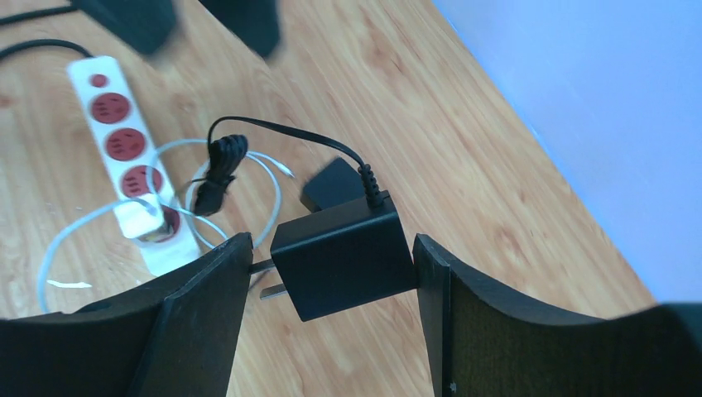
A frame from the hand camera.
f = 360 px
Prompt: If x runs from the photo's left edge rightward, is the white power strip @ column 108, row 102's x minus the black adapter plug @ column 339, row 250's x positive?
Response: No

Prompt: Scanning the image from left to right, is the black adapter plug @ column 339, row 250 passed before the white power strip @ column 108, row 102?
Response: No

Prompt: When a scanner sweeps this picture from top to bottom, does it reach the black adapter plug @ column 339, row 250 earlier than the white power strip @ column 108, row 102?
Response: No

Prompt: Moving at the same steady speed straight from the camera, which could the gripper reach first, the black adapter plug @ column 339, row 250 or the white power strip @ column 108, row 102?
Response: The black adapter plug

